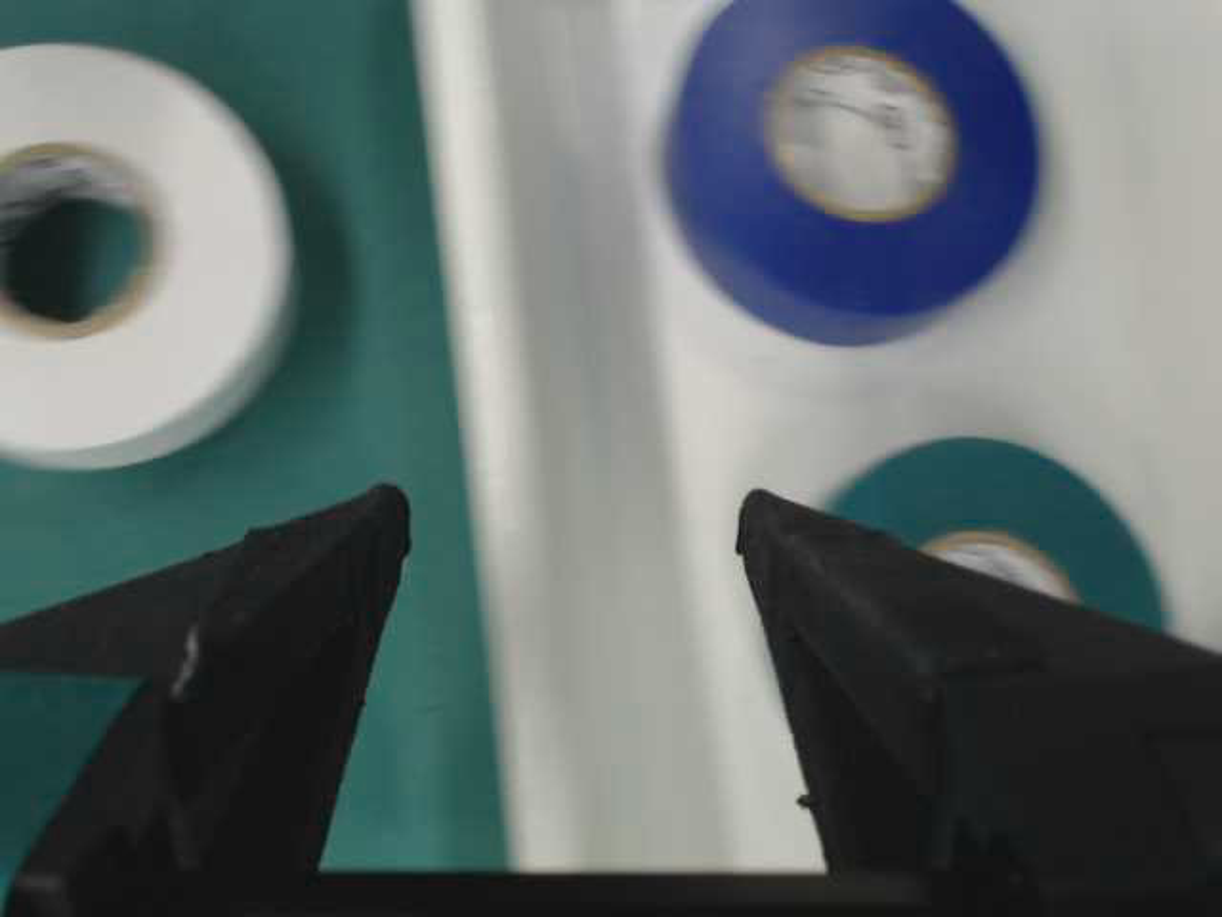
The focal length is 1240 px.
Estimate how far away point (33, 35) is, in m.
0.246
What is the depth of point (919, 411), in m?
0.255
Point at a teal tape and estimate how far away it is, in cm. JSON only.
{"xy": [1003, 516], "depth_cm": 23.8}
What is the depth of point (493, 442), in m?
0.197
